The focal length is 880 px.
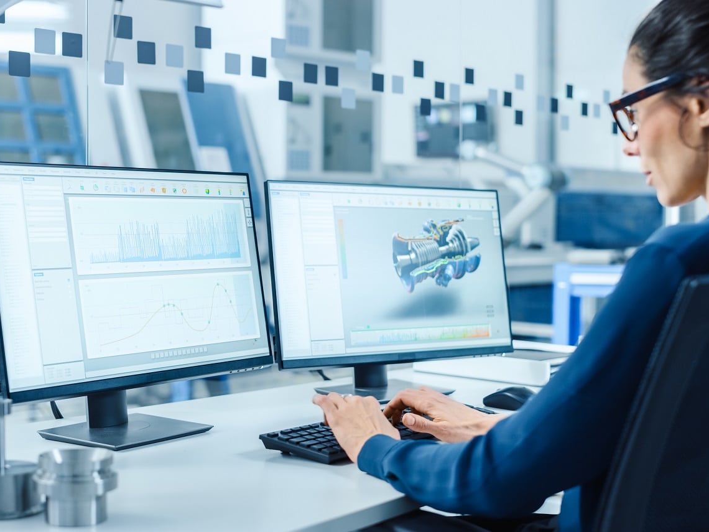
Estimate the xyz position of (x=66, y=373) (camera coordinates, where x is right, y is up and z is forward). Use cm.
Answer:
(-37, -14, 112)

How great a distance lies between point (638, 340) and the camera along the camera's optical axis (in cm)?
77

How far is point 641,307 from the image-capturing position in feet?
2.53

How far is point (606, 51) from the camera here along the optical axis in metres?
4.41

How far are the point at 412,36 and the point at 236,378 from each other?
183 centimetres

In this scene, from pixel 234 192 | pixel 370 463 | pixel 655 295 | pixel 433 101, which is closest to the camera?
pixel 655 295

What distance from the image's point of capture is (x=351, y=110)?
4.09 meters

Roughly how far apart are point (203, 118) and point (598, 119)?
1.92 m

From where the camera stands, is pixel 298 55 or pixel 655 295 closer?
pixel 655 295

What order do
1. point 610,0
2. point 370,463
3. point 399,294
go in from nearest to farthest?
point 370,463 < point 399,294 < point 610,0

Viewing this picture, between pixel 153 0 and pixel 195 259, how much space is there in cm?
77

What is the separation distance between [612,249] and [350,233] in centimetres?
369

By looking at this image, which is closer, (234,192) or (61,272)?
(61,272)

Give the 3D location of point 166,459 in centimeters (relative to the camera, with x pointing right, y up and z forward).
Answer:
(-24, -25, 112)

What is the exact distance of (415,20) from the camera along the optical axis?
303 centimetres

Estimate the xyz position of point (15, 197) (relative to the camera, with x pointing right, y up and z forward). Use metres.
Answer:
(-0.43, 0.09, 1.10)

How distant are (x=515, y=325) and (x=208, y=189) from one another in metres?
2.99

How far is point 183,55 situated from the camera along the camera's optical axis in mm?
1786

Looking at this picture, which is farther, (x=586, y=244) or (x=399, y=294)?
(x=586, y=244)

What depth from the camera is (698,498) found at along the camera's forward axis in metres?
0.79

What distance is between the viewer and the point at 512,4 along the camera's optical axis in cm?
461

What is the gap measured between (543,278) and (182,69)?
2715mm

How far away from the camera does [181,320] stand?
4.10 ft
